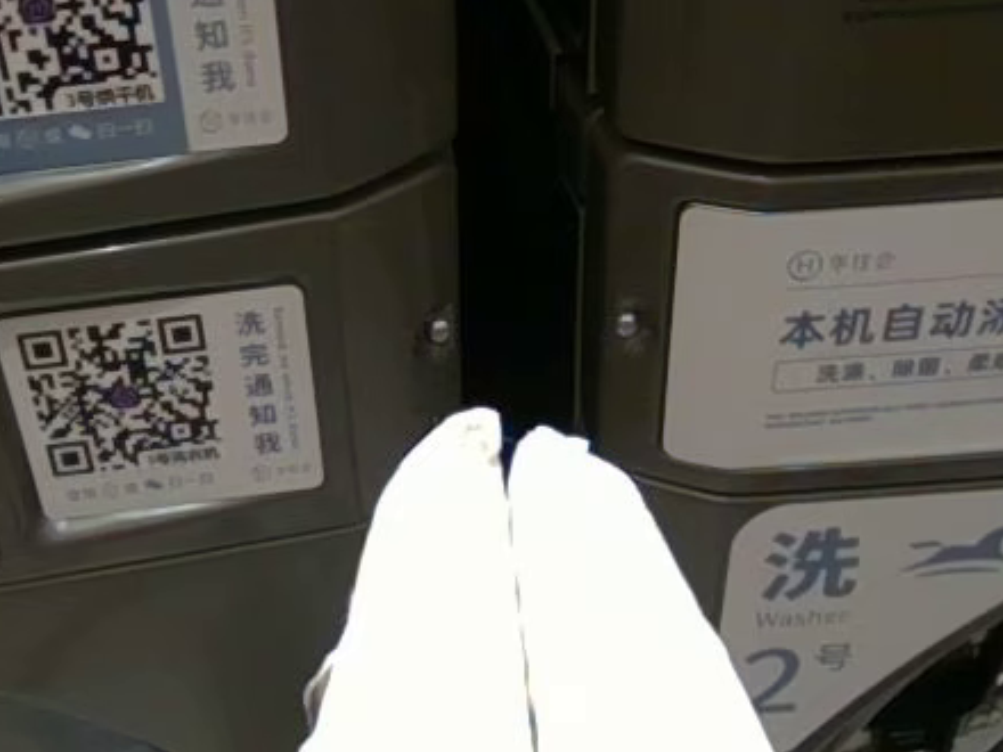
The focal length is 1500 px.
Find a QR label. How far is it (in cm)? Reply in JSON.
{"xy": [158, 383], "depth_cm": 50.6}
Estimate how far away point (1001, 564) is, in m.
0.59
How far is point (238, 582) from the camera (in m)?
0.57
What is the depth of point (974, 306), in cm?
50.9
